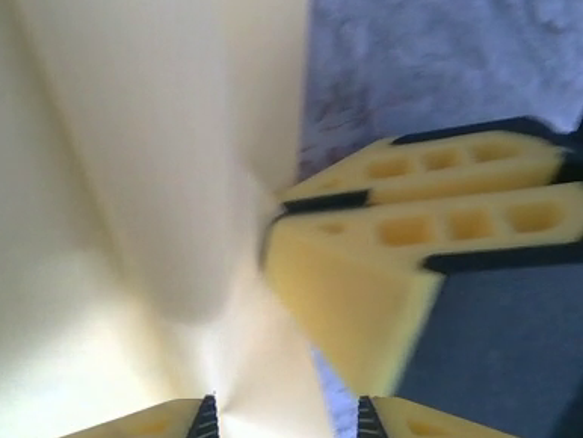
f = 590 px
Q: Can you measure the spot at pixel <559, 292> to the paper plane seen at <15, 175>, in millimetres?
A: About 89 millimeters, straight-line.
Q: Can you estimate how far the spot at pixel <76, 32> is from the spot at pixel <456, 234>, in millimetres?
A: approx 75 millimeters
Q: How much more remote from the camera is the spot at pixel <278, 281> than the paper plane seen at <15, 175>, in millimetres?
A: 33 millimeters.
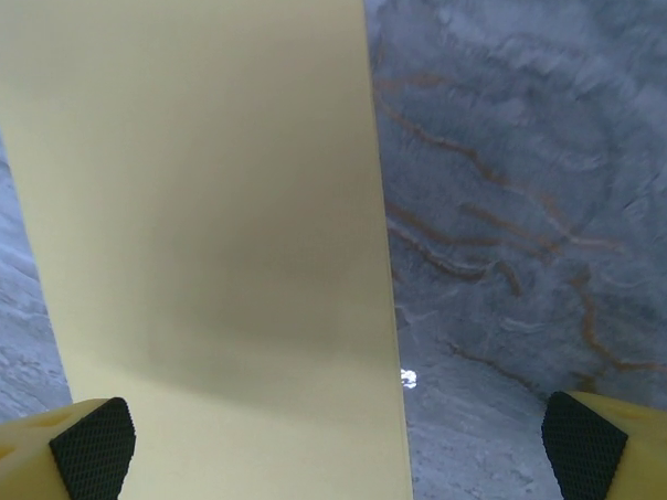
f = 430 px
Q: Can you measure the spot at pixel <435, 445> to the paper seen at <211, 242>, in millimetres?
A: About 74 millimeters, straight-line.
Q: Can you estimate how far the spot at pixel <337, 87> is from the spot at pixel <7, 343>, in millimetres?
A: approx 123 millimeters
Q: How much more remote from the camera is the paper seen at <211, 242> than the spot at pixel <477, 81>, in millimetres?
A: 20 millimeters.
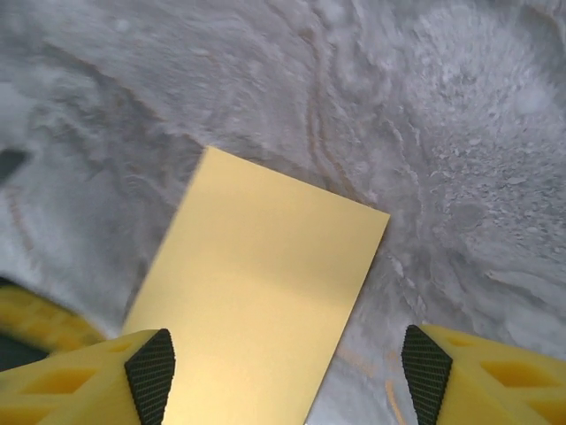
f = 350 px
Q: Can you measure the paper seen at <257, 293> to the spot at pixel <494, 317>, in millimetres?
A: About 103 millimeters, straight-line.
Q: Can you estimate how far the spot at pixel <215, 115> is from the spot at pixel <93, 63>, in millimetres?
A: approx 128 millimeters
Q: How much more remote from the camera is the spot at pixel <93, 63> than the spot at pixel <215, 115>, in millimetres?
A: 53 millimeters.
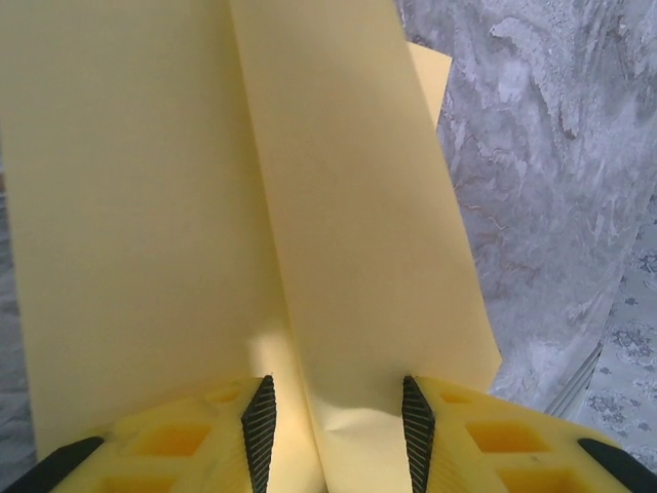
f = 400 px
Q: Can you measure the spot at pixel <588, 180> to the paper seen at <349, 205>, in millimetres?
A: About 230 millimeters, straight-line.
Q: Can you estimate how far the spot at pixel <299, 60> is from the spot at pixel <311, 289>, in millimetres?
A: approx 51 millimeters
Q: How much more remote from the camera is the spot at pixel <588, 180> than the paper seen at <349, 205>, in millimetres?
A: 160 millimeters.
